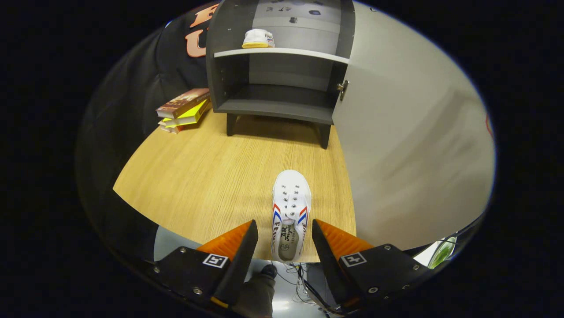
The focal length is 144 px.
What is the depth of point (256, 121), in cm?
49.9
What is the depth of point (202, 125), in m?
0.47
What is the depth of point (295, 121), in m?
0.51
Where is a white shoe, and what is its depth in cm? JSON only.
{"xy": [291, 207], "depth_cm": 26.2}
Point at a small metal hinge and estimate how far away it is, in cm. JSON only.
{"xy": [343, 88], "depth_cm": 26.6}
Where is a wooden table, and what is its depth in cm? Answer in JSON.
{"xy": [198, 176], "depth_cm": 34.1}
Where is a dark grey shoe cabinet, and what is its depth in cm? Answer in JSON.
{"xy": [278, 66], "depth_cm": 47.2}
